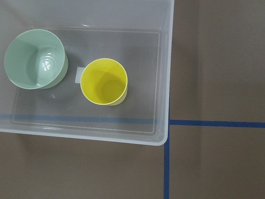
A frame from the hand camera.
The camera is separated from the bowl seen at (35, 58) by 416 millimetres.
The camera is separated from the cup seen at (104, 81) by 383 millimetres.
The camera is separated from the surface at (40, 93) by 401 millimetres.
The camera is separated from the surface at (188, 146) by 362 millimetres.
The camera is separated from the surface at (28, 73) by 412 millimetres.
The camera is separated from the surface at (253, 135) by 357 millimetres.
